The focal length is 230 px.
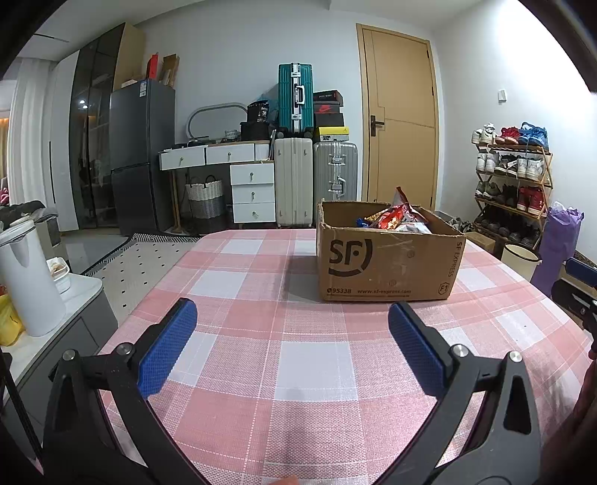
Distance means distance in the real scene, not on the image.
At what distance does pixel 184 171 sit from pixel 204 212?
1.733ft

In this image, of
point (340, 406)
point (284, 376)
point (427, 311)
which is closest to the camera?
point (340, 406)

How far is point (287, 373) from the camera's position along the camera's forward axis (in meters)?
0.224

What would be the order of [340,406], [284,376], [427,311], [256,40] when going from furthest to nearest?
[256,40], [427,311], [284,376], [340,406]

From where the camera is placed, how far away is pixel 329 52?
2.123 m

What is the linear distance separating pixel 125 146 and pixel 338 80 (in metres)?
2.476

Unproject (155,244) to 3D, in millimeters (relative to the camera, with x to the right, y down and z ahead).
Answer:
(-1283, 82, 1930)

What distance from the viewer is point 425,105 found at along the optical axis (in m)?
2.396

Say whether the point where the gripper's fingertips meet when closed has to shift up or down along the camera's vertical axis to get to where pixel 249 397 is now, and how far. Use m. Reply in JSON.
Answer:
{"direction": "down", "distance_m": 0.128}

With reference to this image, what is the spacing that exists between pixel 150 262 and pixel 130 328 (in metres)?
1.613

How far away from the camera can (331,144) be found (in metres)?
1.989

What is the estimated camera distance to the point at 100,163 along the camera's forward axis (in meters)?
1.826

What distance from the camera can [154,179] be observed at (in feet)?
6.354

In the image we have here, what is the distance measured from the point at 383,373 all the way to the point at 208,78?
9.634ft

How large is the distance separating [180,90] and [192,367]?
2.920 m

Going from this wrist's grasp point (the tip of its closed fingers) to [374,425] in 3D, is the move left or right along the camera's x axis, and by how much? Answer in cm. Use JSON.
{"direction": "right", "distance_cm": 7.8}

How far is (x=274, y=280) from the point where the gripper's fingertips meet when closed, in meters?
0.292

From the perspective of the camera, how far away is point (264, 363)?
23.7 centimetres

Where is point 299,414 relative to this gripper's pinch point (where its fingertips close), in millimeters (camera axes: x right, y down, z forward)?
(9, 135, 41)

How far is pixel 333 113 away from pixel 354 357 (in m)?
2.293

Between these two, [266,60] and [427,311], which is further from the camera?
[266,60]

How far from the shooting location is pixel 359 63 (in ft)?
7.193

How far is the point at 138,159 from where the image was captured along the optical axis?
1.812 meters

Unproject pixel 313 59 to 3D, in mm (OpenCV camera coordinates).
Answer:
(271, -2085, 2151)

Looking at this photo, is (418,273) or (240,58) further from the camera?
(240,58)

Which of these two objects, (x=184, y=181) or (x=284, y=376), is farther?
(x=184, y=181)

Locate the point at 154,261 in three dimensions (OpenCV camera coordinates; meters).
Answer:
(-1.095, 0.205, 1.628)
